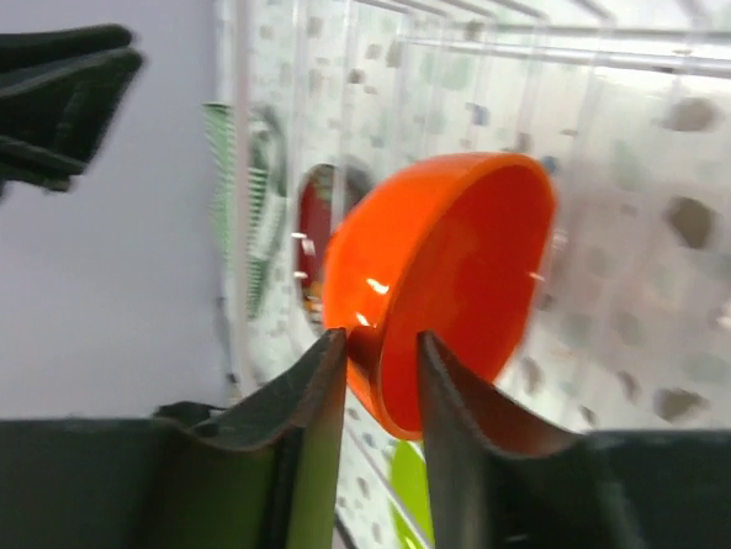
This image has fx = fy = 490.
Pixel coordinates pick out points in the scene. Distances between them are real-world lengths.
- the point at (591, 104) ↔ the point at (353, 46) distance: 20.6 centimeters
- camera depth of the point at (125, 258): 79.6 centimeters
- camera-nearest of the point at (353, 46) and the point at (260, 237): the point at (353, 46)
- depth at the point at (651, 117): 17.6 centimeters
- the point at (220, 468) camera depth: 4.5 centimeters
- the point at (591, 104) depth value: 19.6 centimeters
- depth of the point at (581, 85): 19.9 centimeters
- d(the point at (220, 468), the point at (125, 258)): 84.0 centimeters
